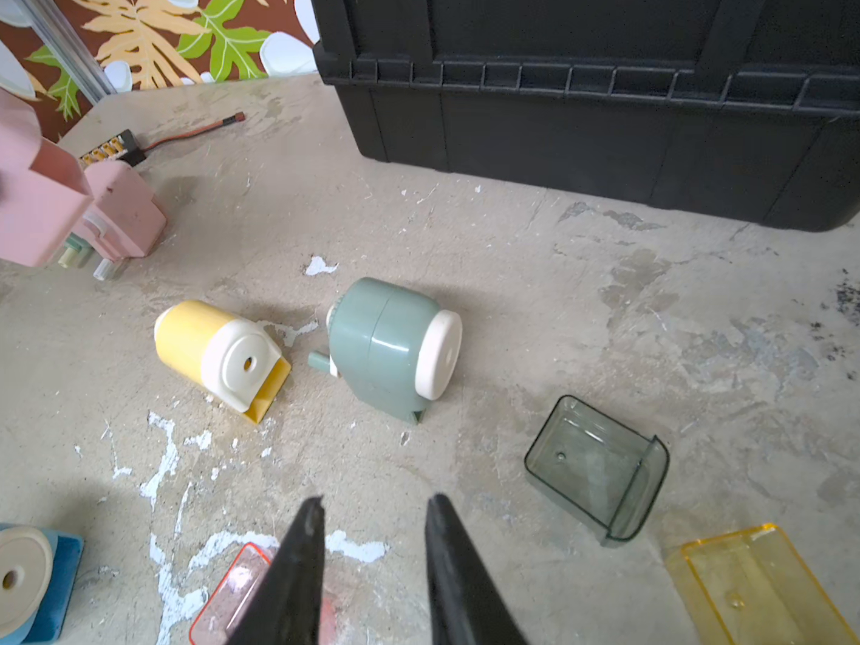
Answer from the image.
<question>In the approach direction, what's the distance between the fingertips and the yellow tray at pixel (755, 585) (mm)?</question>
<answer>Around 54 mm forward.</answer>
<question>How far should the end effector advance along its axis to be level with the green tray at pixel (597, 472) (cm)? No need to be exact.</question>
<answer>About 11 cm.</answer>
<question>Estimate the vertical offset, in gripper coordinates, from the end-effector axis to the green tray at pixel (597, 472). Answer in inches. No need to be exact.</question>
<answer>Shift 4 in down.</answer>
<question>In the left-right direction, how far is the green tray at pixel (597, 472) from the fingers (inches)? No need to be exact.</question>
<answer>My estimate is 5 in right.</answer>
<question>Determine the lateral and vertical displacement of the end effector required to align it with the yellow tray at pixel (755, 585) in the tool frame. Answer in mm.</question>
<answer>Go 183 mm right and 120 mm down.</answer>
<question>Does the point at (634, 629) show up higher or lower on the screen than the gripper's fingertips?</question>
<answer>The point at (634, 629) is lower in the image.</answer>
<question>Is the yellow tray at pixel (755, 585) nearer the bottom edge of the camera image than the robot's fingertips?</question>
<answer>Yes.</answer>
